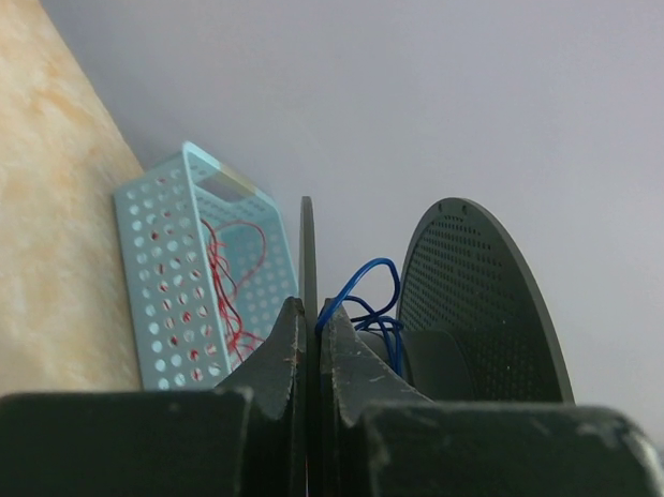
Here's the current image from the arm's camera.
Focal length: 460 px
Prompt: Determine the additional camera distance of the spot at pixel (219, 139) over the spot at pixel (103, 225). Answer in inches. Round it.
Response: 6 inches

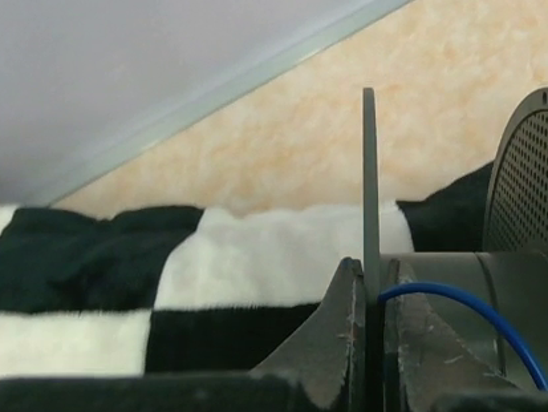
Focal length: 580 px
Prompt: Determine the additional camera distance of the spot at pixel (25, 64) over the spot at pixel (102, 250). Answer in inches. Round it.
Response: 5 inches

